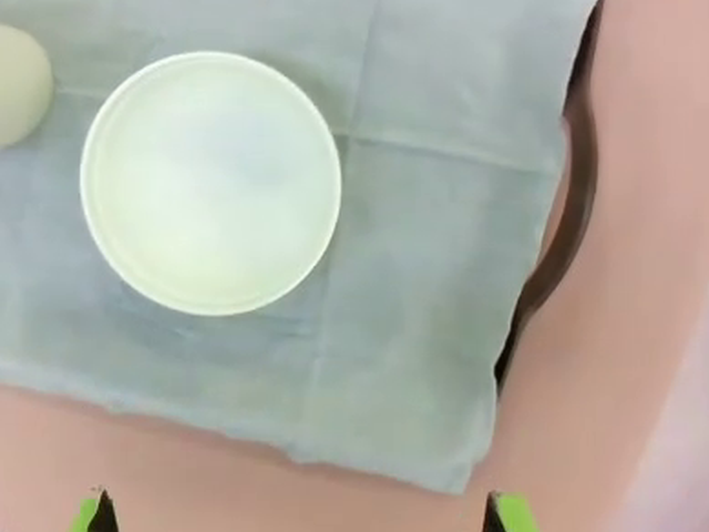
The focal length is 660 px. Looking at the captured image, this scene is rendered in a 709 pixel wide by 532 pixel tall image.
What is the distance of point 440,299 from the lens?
336mm

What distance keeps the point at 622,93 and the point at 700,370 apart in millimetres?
1178

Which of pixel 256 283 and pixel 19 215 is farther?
pixel 19 215

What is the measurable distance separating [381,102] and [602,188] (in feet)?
0.391

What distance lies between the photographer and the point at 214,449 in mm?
371

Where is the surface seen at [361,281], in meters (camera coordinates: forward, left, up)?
(0.336, -0.004, -0.008)

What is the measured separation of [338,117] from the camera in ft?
1.020

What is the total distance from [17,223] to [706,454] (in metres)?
1.464

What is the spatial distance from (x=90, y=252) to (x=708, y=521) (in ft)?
5.116

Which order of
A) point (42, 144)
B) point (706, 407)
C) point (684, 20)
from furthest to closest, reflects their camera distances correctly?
point (706, 407), point (42, 144), point (684, 20)

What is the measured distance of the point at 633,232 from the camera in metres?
0.327

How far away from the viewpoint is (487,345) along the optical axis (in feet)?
1.065

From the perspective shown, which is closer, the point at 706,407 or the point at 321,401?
the point at 321,401

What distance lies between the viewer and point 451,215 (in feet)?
1.057

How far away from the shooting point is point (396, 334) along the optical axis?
34.2 cm

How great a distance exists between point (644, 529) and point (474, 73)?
55.97 inches

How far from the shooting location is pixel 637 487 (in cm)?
134.7

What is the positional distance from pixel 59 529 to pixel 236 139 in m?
0.290

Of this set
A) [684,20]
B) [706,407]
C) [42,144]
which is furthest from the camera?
[706,407]

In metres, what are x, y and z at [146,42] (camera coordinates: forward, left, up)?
(0.308, 0.101, 0.113)

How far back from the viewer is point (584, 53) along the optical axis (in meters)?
0.284

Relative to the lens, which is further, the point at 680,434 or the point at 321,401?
the point at 680,434

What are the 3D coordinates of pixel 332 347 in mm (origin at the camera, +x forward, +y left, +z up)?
(345, 11, -42)
